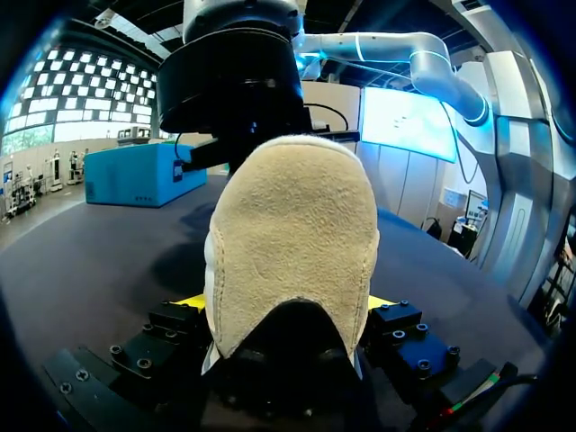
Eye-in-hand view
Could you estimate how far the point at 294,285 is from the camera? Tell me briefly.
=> It's roughly 6.7 cm from the lens.
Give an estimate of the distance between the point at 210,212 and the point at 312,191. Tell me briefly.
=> 33.4 cm or so.
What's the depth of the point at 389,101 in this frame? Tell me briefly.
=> Approximately 148.9 cm.
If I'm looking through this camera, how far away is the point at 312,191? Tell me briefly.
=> Its depth is about 6.7 cm.
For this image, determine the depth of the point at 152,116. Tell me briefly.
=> 416.8 cm or so.
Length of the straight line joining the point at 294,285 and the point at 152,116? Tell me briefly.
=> My estimate is 669.3 cm.
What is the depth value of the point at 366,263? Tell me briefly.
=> It's 7.1 cm away.
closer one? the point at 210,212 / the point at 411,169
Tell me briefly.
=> The point at 210,212, it seems.
